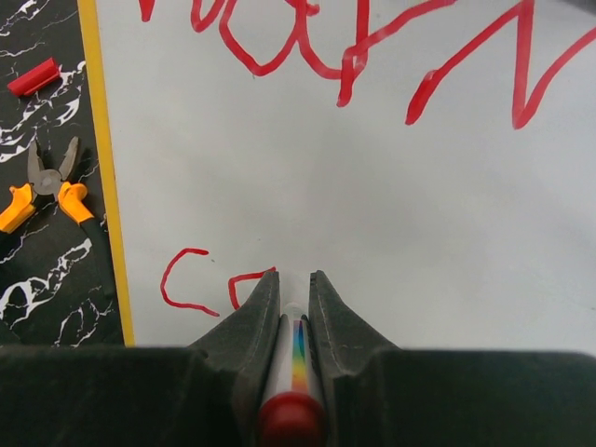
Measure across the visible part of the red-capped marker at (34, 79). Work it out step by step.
Actual size ≈ 4.1 cm
Endpoints: (13, 93), (57, 66)
Apparent size = √((57 − 13)² + (93 − 66)²) = 52 px
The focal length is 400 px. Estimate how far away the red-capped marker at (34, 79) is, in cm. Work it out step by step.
Distance = focal length × actual size ÷ apparent size = 400 × 4.1 ÷ 52 = 31.5 cm
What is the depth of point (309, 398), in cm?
7.0
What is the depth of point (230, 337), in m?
0.085
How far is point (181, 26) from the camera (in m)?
0.126
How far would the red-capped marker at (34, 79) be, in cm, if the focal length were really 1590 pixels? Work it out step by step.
Distance = focal length × actual size ÷ apparent size = 1590 × 4.1 ÷ 52 = 125.4 cm
